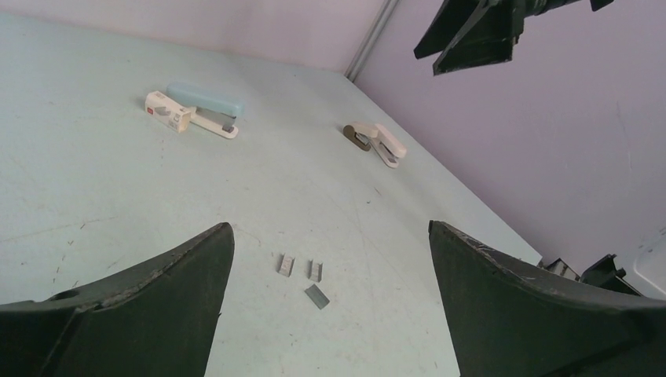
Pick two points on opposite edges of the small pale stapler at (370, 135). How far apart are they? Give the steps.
Actual size ≈ 11.8 cm
Edge pixels: (352, 123), (400, 157)
Apparent size = sqrt((400 - 352)^2 + (157 - 123)^2) = 59 px
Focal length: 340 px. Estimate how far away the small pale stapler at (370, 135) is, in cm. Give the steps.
Depth = focal length * actual size / apparent size = 340 * 11.8 / 59 = 68.0 cm
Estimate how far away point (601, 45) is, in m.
0.641
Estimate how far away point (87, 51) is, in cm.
48.3
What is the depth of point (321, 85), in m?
0.840
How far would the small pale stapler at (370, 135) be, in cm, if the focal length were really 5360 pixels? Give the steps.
Depth = focal length * actual size / apparent size = 5360 * 11.8 / 59 = 1072.0 cm
